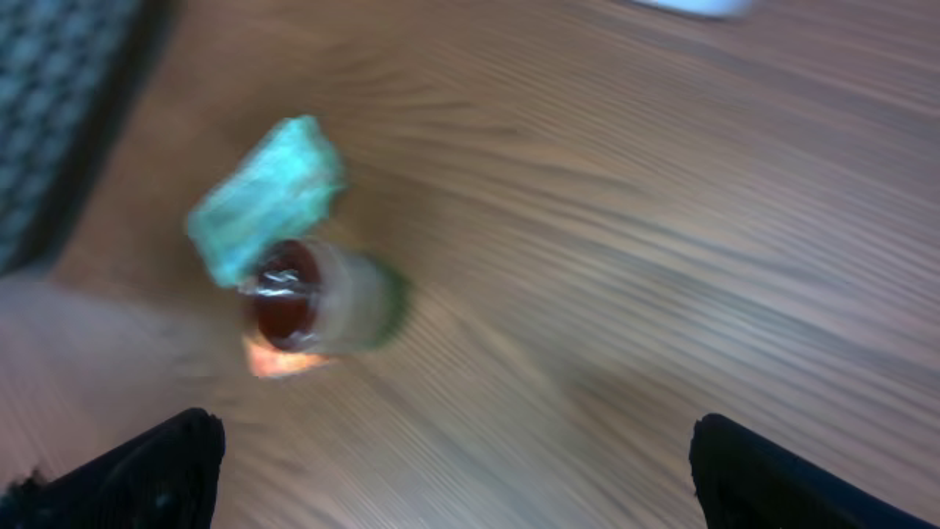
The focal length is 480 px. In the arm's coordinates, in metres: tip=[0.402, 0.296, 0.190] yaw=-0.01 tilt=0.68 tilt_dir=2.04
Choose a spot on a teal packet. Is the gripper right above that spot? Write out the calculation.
Teal packet: at (266, 206)
Going straight down, the gripper lands at: (584, 374)
Offset right in the picture ≈ -0.225 m
Offset up in the picture ≈ 0.117 m
Picture right, in the arm's axes = (cos(yaw), sin(yaw)) = (cos(-0.01), sin(-0.01)) = (1.000, -0.010)
Picture up, in the arm's axes = (-sin(yaw), cos(yaw)) = (0.010, 1.000)
Move = offset right × picture right + offset up × picture up = -0.225 × (1.000, -0.010) + 0.117 × (0.010, 1.000) = (-0.224, 0.119) m
Target = tip + move = (0.402, 0.296) + (-0.224, 0.119) = (0.178, 0.415) m
Length of the move = √((-0.224)² + 0.119²) = 0.254 m
Lined up (within 0.02 m)? 0.254 ≥ 0.02, so no
